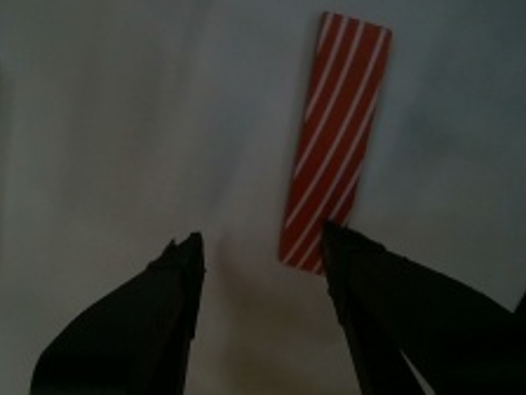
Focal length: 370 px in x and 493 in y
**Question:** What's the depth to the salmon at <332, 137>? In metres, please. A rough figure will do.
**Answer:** 0.14 meters.

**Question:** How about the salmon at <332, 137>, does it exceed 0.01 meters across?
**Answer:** Yes.

